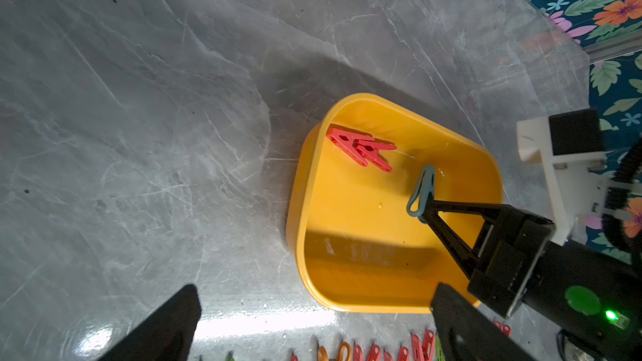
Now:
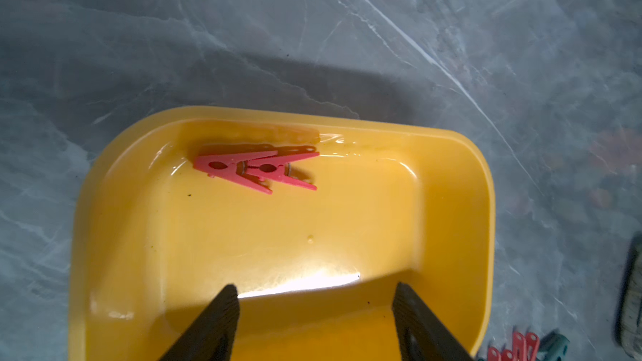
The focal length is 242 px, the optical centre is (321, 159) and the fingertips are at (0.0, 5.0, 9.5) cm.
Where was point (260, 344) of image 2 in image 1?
[344, 268]
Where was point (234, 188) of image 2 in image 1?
[347, 155]
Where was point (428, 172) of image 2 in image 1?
[455, 179]
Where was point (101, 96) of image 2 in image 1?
[283, 77]
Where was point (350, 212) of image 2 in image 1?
[404, 194]
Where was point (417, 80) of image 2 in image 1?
[452, 119]
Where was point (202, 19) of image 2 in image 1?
[343, 47]
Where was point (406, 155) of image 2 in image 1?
[444, 163]
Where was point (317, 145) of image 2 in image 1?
[396, 143]
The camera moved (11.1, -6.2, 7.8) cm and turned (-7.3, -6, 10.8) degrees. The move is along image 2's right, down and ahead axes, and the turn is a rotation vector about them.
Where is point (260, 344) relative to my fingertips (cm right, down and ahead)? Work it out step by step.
Same point in image 1: (344, 268)
Lens distortion: small
Corrected for the turn = (344, 268) rotated by (7.3, 6, -10.8) degrees = (385, 226)
Shift in x = 385 − 260 = 125 px
Pixels from centre = 385 − 321 = 64 px
Depth = (focal length × move right − pixels from centre × move ahead) / shift = (242 × 11.1 − 64 × 7.8) / 125 = (2686.2 − 499.2) / 125 = 2187 / 125 = 17.5 cm
Right of the camera ≈ -4.4 cm
Down from the camera ≈ 12.6 cm
From the fingertips = (right, down, depth) − fingertips = (-4.4, 12.6, 17.5) − (0.0, 5.0, 9.5) = (-4.4, 7.6, 8.0) cm
Between the fingers? no
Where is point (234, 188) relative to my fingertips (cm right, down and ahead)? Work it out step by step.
Same point in image 1: (347, 155)
Lens distortion: small
Corrected for the turn = (347, 155) rotated by (7.3, 6, -10.8) degrees = (369, 116)
Shift in x = 369 − 234 = 135 px
Pixels from centre = 369 − 321 = 48 px
Depth = (focal length × move right − pixels from centre × move ahead) / shift = (242 × 11.1 − 48 × 7.8) / 135 = (2686.2 − 374.4) / 135 = 2311.8 / 135 = 17.1 cm
Right of the camera ≈ -6.2 cm
Down from the camera ≈ 1.9 cm
From the fingertips = (right, down, depth) − fingertips = (-6.2, 1.9, 17.1) − (0.0, 5.0, 9.5) = (-6.2, -3.1, 7.6) cm
Between the fingers? no
